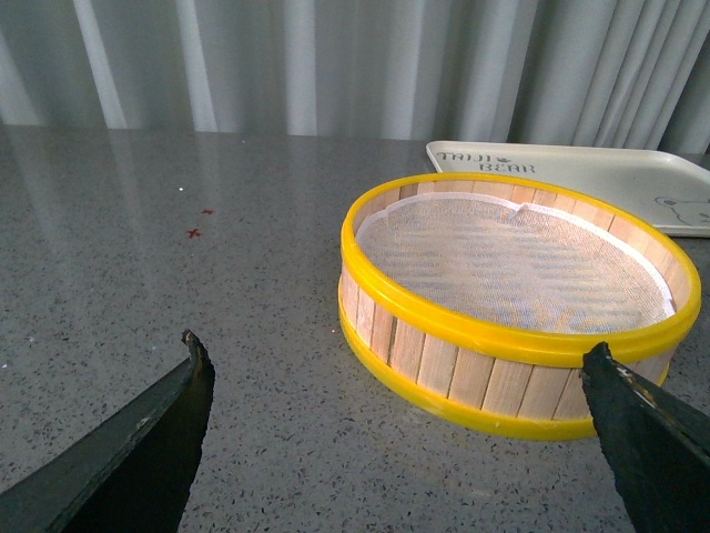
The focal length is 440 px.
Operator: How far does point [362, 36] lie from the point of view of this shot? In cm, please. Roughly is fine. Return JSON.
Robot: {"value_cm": 64}
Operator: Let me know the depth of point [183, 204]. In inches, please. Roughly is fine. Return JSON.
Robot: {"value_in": 18}
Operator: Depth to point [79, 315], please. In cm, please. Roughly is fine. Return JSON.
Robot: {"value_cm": 30}
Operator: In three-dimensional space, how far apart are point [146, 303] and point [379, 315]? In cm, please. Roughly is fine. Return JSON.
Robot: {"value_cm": 18}
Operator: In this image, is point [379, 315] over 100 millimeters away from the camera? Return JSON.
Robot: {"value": true}
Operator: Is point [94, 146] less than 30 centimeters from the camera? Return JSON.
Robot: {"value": false}
